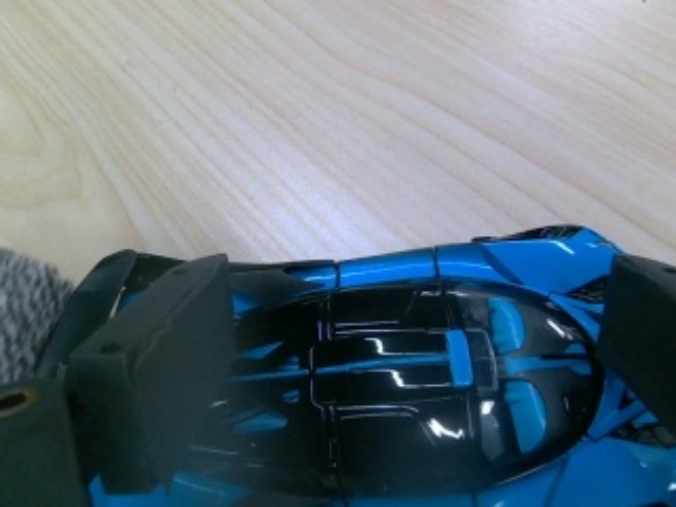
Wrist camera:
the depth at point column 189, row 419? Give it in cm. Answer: 7.3 cm.
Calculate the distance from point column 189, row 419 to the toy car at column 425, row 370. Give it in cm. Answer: 4.3 cm.
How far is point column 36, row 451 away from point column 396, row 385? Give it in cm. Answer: 5.7 cm.
